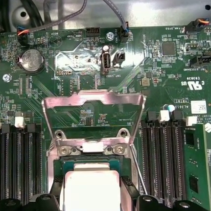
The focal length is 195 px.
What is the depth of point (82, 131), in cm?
16.8
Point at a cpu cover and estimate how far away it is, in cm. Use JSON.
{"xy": [93, 109], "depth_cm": 16.9}
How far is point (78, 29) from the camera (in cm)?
17.8
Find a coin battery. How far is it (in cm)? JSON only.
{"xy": [32, 60], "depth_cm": 17.0}
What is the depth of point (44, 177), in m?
0.16
